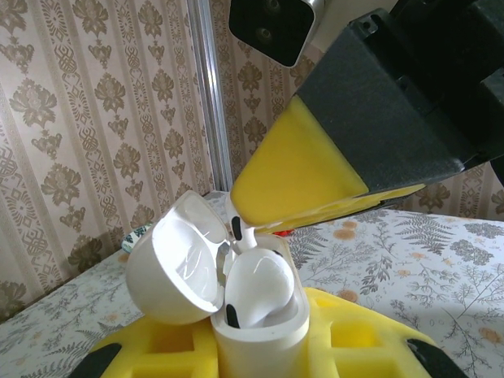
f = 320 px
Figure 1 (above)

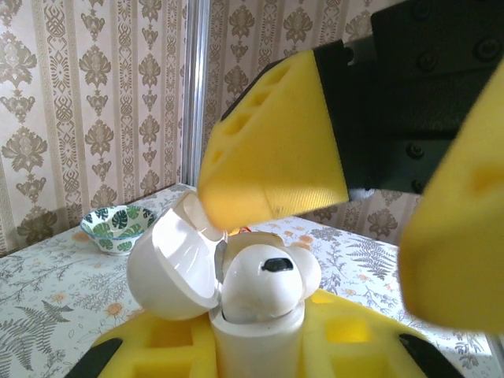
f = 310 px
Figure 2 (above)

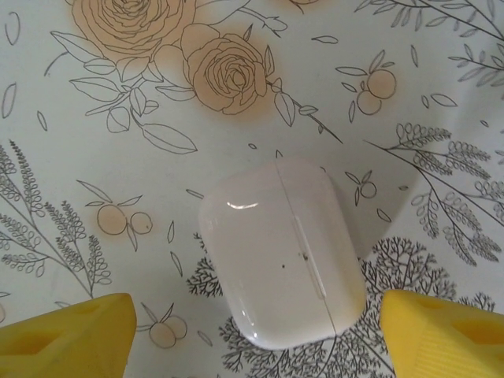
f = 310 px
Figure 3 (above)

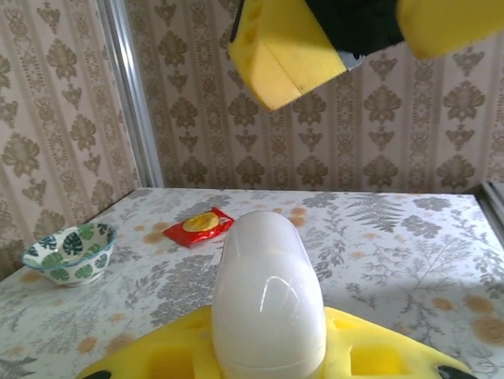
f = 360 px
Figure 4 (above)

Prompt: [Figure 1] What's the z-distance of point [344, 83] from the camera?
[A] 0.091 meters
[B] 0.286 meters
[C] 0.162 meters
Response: [A]

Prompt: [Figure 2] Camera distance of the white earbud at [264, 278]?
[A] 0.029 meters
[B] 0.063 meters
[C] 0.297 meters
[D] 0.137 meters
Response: [B]

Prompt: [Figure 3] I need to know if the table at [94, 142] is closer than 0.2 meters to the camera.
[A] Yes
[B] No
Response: [A]

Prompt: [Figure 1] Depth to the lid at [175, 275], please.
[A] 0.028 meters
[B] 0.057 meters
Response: [B]

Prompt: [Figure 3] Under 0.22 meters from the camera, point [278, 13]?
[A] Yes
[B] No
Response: [A]

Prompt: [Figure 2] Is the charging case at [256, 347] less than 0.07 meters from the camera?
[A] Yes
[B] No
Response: [A]

